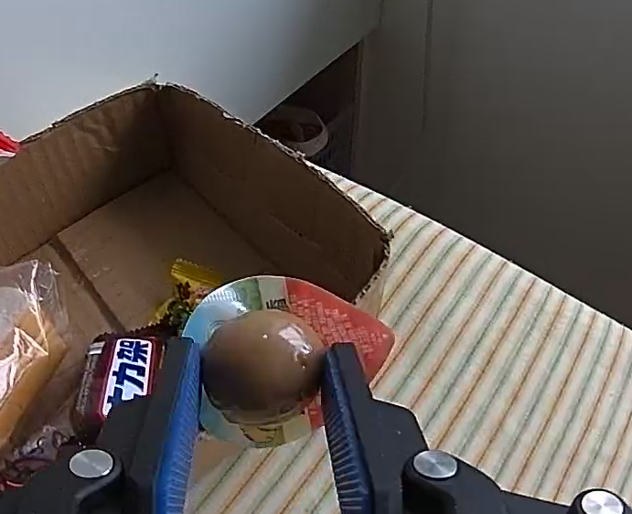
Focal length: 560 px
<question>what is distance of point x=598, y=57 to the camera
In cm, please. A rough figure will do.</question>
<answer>52 cm</answer>
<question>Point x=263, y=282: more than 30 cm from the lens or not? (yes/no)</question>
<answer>no</answer>
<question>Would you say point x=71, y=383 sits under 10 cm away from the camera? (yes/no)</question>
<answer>no</answer>
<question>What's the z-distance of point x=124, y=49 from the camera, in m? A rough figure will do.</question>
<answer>0.36 m</answer>
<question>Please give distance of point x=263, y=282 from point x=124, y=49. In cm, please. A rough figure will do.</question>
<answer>30 cm</answer>
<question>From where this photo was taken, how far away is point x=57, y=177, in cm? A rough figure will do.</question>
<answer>26 cm</answer>
